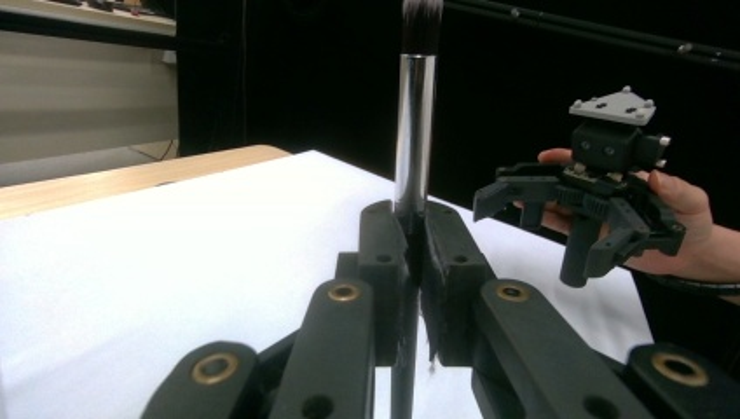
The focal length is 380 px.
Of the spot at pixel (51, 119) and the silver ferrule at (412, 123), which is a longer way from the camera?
the spot at pixel (51, 119)

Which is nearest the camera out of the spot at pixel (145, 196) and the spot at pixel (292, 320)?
the spot at pixel (292, 320)

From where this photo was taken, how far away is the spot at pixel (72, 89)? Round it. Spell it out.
one hundred thirty-two centimetres

